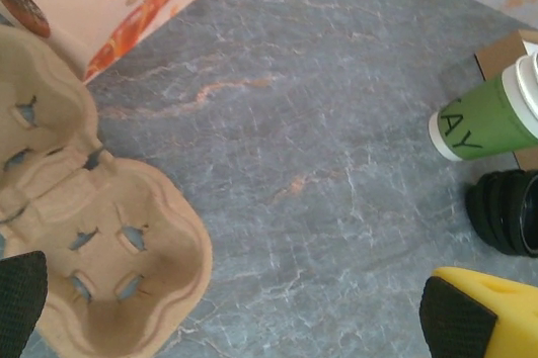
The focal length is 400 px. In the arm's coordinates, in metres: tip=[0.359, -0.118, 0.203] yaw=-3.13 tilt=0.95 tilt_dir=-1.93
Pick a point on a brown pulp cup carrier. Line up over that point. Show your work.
Brown pulp cup carrier: at (0, 142)
Spot straight below the gripper: (96, 299)
Offset right in the image ≈ -0.073 m
Offset up in the image ≈ 0.096 m
Image right, in the arm's axes = (cos(yaw), sin(yaw)) = (cos(-3.13), sin(-3.13)) = (-1.000, -0.012)
Image up, in the arm's axes = (-sin(yaw), cos(yaw)) = (0.012, -1.000)
Move = offset right × image right + offset up × image up = -0.073 × (-1.000, -0.012) + 0.096 × (0.012, -1.000) = (0.074, -0.095) m
Target = tip + move = (0.359, -0.118) + (0.074, -0.095) = (0.433, -0.213) m
Distance to move = √(0.074² + (-0.095)²) = 0.120 m
Lined up already (within 0.02 m)? 0.120 ≥ 0.02, so no
